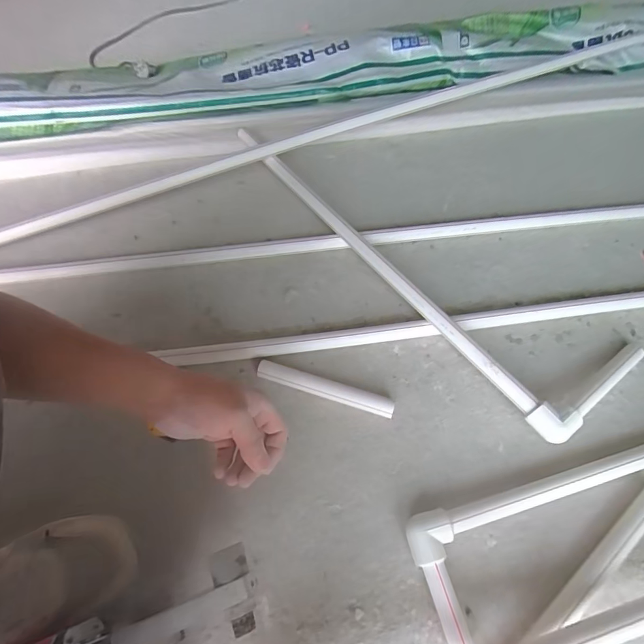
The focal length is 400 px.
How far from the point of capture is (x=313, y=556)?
1.526 feet

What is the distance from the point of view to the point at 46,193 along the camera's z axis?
0.804m

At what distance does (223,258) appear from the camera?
687 millimetres

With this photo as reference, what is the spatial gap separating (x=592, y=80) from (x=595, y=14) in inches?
6.75

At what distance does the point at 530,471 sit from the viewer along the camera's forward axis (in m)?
0.500

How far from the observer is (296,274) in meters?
0.681

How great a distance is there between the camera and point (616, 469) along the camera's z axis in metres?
0.482

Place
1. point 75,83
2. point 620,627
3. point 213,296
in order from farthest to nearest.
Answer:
point 75,83
point 213,296
point 620,627

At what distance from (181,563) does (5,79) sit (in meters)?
1.004

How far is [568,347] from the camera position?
0.595 meters

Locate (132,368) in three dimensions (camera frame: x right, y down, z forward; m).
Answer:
(-0.175, 0.043, 0.371)

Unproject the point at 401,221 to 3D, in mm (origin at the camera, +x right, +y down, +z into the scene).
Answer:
(146, -184, 728)

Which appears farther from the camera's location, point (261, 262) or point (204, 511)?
point (261, 262)

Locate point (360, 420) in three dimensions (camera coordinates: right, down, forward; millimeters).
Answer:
(53, 136, 545)

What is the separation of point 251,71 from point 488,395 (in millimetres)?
852

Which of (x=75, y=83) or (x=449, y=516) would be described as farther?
(x=75, y=83)

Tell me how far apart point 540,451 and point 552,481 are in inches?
1.87

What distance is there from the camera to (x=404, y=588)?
0.448 meters

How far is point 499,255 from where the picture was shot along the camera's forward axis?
2.231 feet

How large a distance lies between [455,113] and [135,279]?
28.42 inches

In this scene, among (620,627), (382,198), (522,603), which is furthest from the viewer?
(382,198)

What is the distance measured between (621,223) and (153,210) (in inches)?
33.50

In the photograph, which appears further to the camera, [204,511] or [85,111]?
[85,111]
